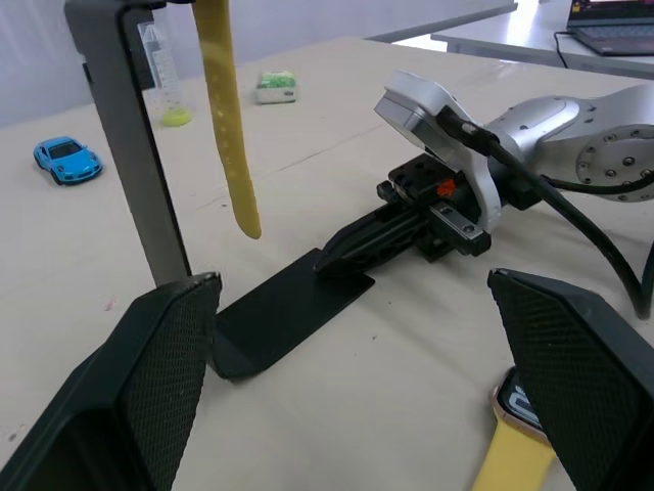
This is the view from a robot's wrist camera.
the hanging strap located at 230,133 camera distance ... 165 millimeters
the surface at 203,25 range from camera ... 139 millimeters
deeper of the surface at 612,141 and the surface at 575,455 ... the surface at 612,141
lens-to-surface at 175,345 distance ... 75 millimeters
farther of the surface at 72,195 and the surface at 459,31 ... the surface at 459,31
